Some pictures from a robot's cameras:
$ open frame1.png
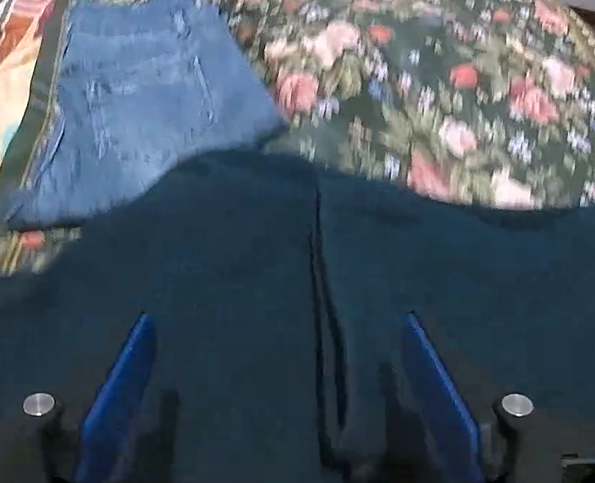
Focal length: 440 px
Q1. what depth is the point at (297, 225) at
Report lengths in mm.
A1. 235

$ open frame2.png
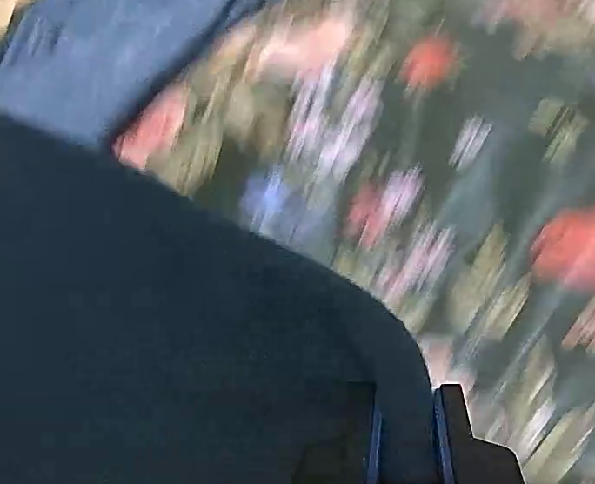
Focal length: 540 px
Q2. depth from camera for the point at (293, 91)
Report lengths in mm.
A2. 189

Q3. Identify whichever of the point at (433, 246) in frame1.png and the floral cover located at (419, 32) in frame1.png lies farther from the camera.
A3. floral cover located at (419, 32) in frame1.png

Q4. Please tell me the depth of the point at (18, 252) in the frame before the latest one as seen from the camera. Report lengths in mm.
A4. 288

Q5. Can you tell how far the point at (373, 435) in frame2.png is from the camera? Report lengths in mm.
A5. 96

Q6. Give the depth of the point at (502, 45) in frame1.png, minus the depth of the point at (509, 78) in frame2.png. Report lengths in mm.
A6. 189

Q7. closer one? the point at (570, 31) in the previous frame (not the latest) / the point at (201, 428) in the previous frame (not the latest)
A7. point at (201, 428) in the previous frame (not the latest)

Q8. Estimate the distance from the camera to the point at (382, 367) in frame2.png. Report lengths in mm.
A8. 123

